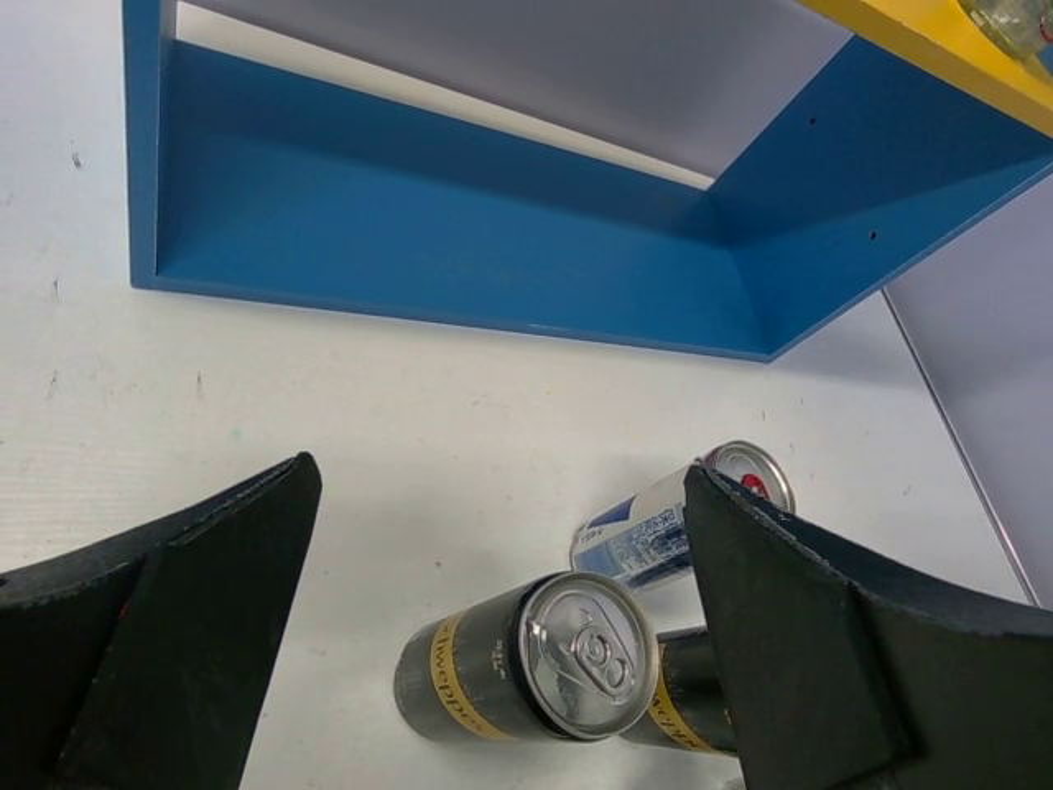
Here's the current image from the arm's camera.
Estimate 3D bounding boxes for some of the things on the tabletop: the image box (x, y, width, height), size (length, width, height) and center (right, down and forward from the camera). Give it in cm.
- black beverage can: [393, 571, 265, 170], [5.5, 5.3, 14.6], [-1.2, 11.9, 27.4] cm

